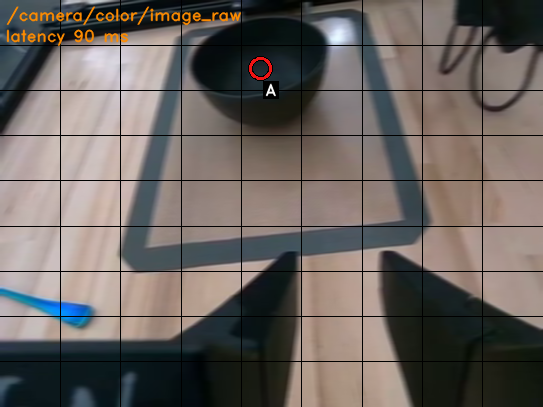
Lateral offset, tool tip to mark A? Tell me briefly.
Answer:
Roughly 0.071 meters left.
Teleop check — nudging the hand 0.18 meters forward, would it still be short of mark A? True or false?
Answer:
true
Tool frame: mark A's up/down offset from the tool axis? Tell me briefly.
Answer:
0.062 meters up relative to the gripper axis.
